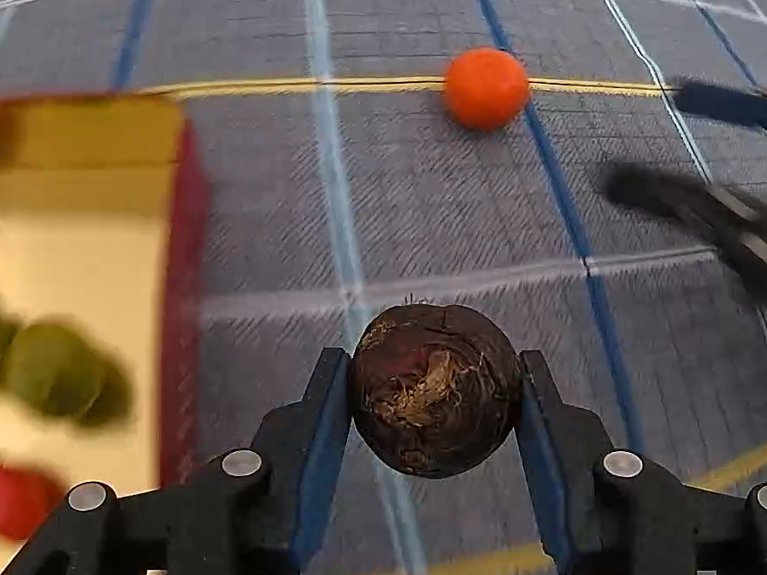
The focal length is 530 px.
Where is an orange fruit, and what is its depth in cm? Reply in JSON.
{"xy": [484, 88], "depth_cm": 23.2}
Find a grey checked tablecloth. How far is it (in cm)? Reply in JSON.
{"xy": [340, 8], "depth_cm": 27.9}
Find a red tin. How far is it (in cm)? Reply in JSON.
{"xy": [183, 264], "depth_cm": 16.0}
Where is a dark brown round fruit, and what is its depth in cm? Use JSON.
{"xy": [433, 401], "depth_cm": 10.0}
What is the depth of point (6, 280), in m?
0.168
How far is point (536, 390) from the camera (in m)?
0.098
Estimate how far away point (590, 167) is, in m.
0.256
